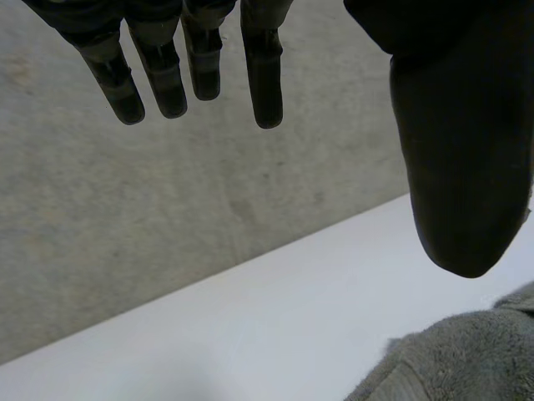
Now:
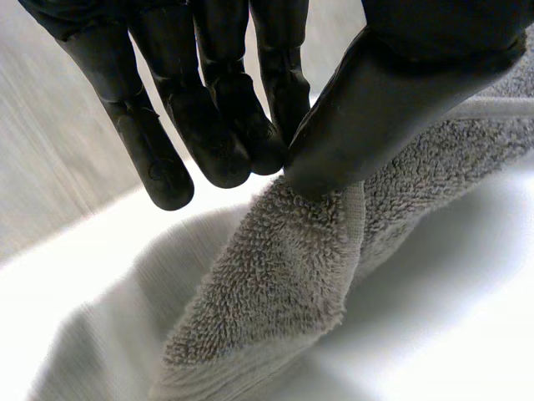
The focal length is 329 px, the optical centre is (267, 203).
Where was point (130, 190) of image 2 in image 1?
[280, 241]
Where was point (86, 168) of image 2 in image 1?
[248, 213]
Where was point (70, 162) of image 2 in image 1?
[236, 206]
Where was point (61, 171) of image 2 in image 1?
[227, 213]
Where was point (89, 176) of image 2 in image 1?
[248, 222]
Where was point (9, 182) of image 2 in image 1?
[185, 216]
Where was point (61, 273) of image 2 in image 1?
[221, 319]
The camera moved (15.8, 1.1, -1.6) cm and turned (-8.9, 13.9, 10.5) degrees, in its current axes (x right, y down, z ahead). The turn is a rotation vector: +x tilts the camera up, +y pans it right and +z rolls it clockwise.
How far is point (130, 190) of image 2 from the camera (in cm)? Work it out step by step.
Match in image 1: (280, 241)
Lens distortion: small
Without the rotation = (280, 241) rotated by (8.9, -13.9, -10.5) degrees = (202, 194)
Parallax in x = 202 - 130 = 72 px
Pixels from centre = 202 - 267 = -65 px
Depth = (focal length · move right - pixels from centre · move ahead) / parallax = (329 · 15.8 - (-65) · (-1.6)) / 72 = (5198.2 - 104) / 72 = 5094.2 / 72 = 70.8 cm
